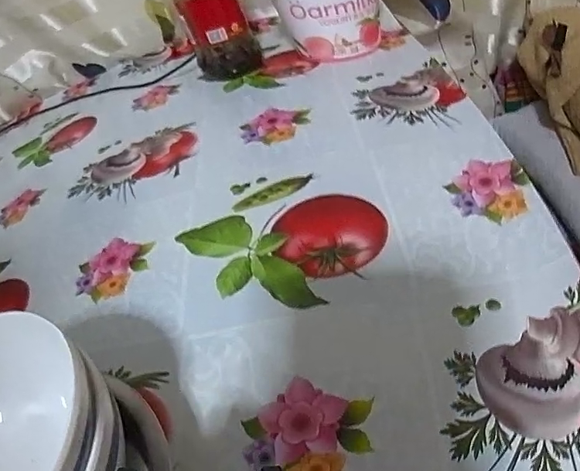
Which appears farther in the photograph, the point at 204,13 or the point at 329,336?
the point at 204,13

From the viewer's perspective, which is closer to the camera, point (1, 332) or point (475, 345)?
point (1, 332)

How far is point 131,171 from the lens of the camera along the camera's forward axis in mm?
381

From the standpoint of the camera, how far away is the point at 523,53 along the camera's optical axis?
0.534 metres

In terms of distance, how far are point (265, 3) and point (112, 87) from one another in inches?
8.31

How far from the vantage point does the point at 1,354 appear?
0.519ft

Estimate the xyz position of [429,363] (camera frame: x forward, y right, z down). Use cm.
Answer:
(20.4, 6.4, 5.4)

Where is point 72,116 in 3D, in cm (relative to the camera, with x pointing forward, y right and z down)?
(52.1, -24.9, -15.5)

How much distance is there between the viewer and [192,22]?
41.4 cm

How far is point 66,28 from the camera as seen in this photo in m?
0.509

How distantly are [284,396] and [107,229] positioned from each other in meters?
0.197

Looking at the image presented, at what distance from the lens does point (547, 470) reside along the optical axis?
0.157 metres

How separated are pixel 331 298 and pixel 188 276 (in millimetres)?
88

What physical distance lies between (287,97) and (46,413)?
0.326 m

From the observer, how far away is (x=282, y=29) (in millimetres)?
533

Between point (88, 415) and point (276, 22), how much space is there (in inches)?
20.91

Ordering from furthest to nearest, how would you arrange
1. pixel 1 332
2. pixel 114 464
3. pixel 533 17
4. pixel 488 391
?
pixel 533 17, pixel 488 391, pixel 1 332, pixel 114 464

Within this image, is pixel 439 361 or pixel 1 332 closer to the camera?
pixel 1 332

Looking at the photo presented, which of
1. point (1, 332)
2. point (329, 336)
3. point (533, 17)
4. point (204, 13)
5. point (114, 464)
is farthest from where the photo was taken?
point (533, 17)

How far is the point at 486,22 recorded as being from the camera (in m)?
0.533

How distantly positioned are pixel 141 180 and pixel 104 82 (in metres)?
0.280

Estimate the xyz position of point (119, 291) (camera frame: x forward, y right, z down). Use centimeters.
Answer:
(28.0, -10.5, 3.3)

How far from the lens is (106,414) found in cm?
14.1
